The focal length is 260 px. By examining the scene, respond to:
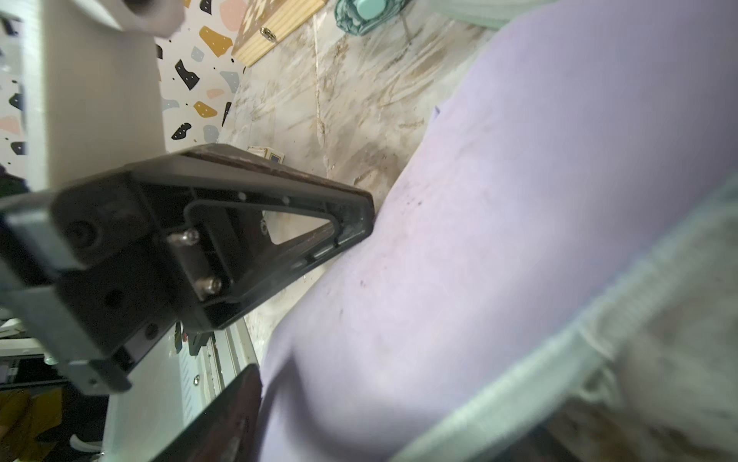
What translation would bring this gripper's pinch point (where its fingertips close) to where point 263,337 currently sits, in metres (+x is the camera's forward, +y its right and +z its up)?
(0.119, -0.084, -0.032)

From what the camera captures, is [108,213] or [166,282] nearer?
[108,213]

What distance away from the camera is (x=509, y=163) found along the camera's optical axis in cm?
6.0

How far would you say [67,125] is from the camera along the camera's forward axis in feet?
0.259

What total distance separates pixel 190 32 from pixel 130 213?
1.911 ft

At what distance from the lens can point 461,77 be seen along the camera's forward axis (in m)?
0.137

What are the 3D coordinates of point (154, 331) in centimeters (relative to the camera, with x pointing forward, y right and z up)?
(9.4, -7.6, -3.4)

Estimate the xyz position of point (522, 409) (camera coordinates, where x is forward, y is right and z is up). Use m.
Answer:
(0.069, 0.042, -0.045)

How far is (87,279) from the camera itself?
0.074 m

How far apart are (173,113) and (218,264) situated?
1.886 feet

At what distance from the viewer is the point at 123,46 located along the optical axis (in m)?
0.087

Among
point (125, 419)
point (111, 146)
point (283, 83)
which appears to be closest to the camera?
point (111, 146)

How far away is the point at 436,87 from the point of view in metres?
0.146

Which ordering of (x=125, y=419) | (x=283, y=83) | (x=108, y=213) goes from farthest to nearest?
(x=125, y=419)
(x=283, y=83)
(x=108, y=213)

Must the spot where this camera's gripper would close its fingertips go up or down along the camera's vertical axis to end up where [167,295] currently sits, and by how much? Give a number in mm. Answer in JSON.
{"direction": "up", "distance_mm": 27}

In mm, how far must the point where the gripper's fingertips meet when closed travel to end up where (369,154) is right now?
125

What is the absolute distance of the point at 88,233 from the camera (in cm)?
6.8

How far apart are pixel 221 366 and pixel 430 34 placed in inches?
12.29

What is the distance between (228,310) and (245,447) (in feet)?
0.138

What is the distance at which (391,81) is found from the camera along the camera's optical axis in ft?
0.575

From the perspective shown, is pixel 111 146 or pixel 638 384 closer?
pixel 638 384

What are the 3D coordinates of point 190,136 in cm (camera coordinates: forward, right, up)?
(54.3, -36.3, 18.2)

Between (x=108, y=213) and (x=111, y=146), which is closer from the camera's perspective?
(x=108, y=213)

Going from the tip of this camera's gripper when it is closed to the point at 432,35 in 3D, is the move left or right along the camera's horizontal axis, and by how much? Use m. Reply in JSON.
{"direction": "right", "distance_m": 0.042}

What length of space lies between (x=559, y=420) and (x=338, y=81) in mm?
243

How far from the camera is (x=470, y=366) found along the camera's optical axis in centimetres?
7.2
